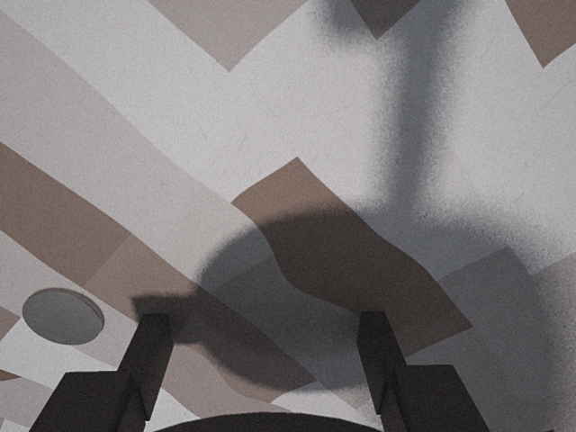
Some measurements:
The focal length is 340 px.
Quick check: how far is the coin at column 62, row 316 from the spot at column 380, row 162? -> 4.5 inches.
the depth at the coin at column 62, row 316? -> 4.4 inches.
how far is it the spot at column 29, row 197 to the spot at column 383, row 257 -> 4.1 inches.
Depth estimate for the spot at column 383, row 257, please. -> 4.2 inches.
